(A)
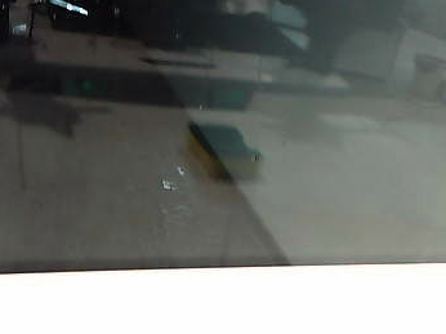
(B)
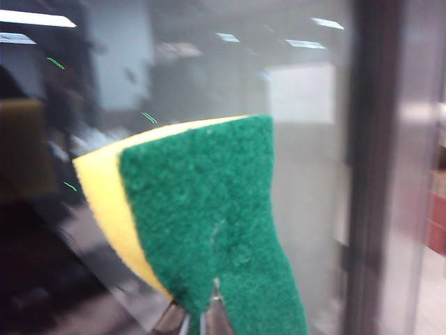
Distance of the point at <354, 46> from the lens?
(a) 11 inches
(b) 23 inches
(b)
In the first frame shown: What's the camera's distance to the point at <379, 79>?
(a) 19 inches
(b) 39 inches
(a)
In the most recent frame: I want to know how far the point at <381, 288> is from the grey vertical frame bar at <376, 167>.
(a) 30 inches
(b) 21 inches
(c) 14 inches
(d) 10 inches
(d)
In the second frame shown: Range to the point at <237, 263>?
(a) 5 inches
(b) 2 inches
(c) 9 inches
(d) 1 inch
(a)
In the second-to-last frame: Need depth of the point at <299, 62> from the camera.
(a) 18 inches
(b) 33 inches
(a)
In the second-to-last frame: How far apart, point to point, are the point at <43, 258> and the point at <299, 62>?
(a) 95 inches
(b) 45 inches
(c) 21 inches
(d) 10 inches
(d)
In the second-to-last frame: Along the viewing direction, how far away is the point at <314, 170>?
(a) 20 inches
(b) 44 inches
(a)
